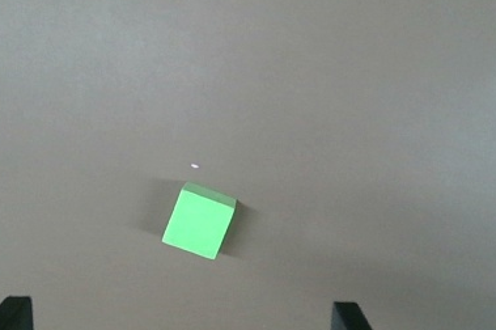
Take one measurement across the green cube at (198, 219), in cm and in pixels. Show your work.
Physical size ≈ 5.8 cm
Endpoints: (174, 210), (225, 230)
Apparent size = √((225 − 174)² + (230 − 210)²) = 55 px
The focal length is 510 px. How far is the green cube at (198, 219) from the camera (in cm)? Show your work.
Distance from the camera = focal length × physical size / apparent size = 510 × 5.8 / 55 = 53.8 cm
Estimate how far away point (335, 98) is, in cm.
57.7
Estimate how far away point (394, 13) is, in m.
0.569
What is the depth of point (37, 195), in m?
0.603
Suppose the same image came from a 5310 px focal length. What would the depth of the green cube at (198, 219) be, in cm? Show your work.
Distance from the camera = focal length × physical size / apparent size = 5310 × 5.8 / 55 = 560.0 cm
